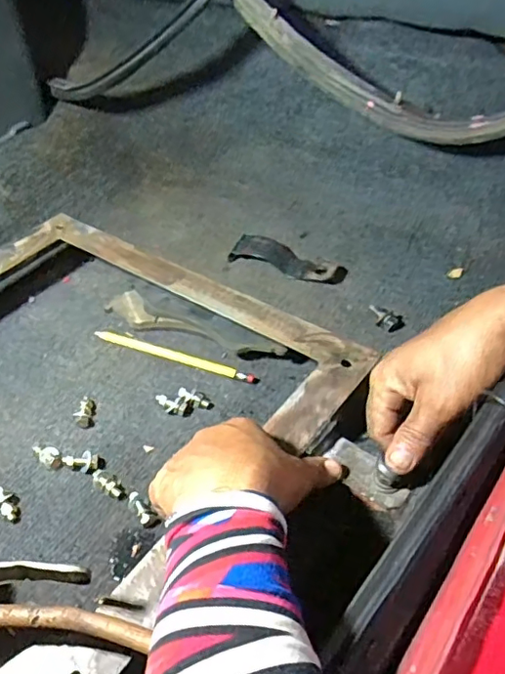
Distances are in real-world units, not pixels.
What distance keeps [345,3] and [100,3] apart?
36.1 cm

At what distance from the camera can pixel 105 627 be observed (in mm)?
277

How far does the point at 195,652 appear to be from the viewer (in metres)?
0.216

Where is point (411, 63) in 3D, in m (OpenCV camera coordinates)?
(0.155, -0.271, 0.637)

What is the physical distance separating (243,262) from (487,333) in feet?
1.083

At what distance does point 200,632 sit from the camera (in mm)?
222

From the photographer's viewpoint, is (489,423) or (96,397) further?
(96,397)

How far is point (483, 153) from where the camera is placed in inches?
25.43

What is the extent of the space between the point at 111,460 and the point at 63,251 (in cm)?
31.0

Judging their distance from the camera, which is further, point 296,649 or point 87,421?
point 87,421

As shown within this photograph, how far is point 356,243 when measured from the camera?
0.694m

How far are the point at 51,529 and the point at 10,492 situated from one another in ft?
0.165

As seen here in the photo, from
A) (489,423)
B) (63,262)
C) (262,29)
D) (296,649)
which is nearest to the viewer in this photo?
(296,649)

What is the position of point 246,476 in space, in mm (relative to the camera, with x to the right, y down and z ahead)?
(-4, 75, 293)

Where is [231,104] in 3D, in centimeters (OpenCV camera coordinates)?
(-3.4, -29.0, 75.4)

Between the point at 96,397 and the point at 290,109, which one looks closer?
the point at 96,397

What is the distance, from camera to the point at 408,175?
2.279 feet

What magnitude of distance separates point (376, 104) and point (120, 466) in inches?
16.71

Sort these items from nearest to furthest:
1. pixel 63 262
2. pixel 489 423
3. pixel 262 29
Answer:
pixel 489 423, pixel 262 29, pixel 63 262

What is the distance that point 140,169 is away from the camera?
795 mm

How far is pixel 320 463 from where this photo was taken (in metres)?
0.402

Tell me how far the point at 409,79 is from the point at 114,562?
563 millimetres

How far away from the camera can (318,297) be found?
2.073 ft
